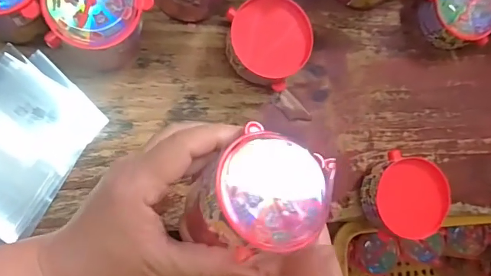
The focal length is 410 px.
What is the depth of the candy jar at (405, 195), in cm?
35.7
